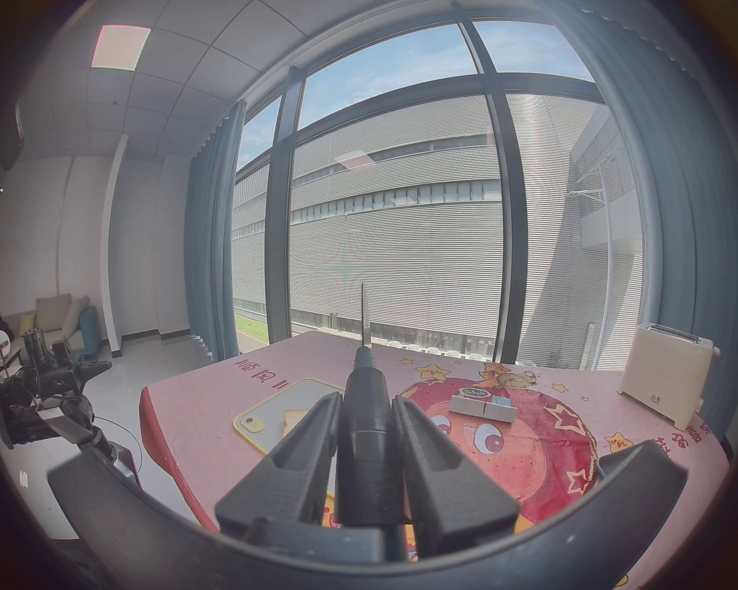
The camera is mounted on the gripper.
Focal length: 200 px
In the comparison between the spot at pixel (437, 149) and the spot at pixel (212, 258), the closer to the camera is the spot at pixel (437, 149).
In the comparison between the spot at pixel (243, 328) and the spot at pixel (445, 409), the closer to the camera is the spot at pixel (445, 409).
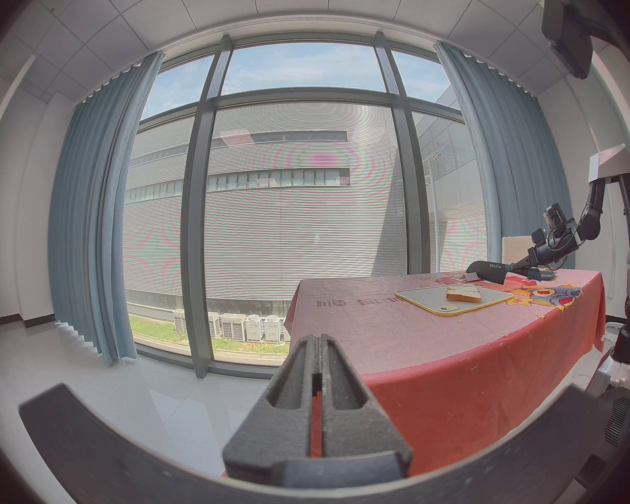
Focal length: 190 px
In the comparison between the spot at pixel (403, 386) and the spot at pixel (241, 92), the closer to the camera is the spot at pixel (403, 386).
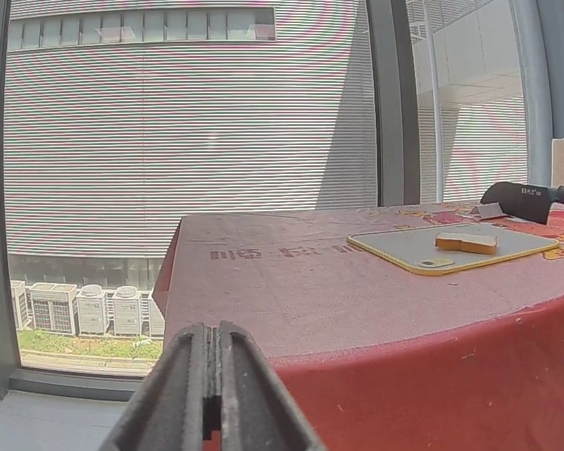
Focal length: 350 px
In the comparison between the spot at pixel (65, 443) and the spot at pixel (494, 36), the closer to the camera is the spot at pixel (65, 443).
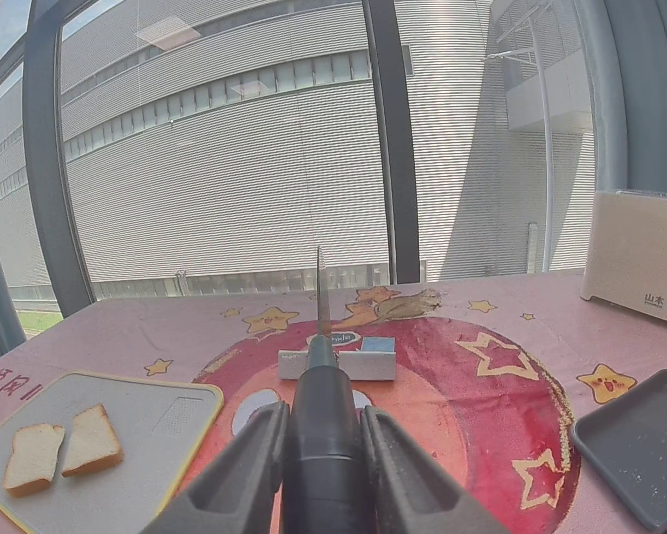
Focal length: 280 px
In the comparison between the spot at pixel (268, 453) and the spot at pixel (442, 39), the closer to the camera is the spot at pixel (268, 453).
